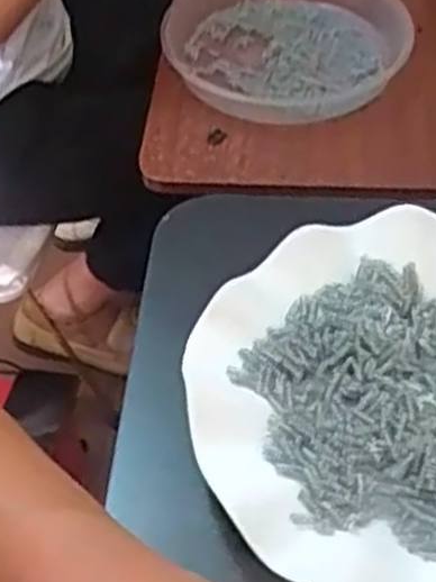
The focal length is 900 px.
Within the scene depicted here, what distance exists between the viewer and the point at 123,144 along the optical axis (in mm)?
970

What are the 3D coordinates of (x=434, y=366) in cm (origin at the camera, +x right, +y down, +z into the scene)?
(8.7, 3.0, 35.7)

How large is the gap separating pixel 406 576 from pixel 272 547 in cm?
4.7

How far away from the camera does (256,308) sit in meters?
0.37

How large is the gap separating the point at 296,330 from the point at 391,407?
0.05 m

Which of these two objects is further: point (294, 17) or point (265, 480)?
point (294, 17)

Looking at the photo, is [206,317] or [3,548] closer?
[3,548]

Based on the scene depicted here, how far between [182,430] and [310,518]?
0.291 feet

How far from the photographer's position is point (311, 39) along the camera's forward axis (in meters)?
0.91

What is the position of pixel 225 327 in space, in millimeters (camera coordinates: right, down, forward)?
(3, 15, 358)

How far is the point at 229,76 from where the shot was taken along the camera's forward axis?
87.7cm

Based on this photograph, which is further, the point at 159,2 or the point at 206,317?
the point at 159,2

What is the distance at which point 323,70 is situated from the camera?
88.2 cm

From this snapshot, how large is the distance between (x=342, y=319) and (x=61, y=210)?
69.8cm

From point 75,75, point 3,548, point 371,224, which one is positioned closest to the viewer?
point 3,548

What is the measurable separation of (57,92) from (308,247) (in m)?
0.67

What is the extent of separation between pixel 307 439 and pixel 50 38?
0.83m

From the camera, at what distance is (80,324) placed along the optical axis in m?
1.21

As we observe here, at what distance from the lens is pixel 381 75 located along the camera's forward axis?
0.84 m

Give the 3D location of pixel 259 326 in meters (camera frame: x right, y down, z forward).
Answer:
(0.017, 0.014, 0.362)

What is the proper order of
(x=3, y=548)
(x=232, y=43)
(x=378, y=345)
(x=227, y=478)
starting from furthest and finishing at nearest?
(x=232, y=43) → (x=378, y=345) → (x=227, y=478) → (x=3, y=548)

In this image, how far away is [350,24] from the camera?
925mm

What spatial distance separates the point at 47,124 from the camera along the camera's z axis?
994mm
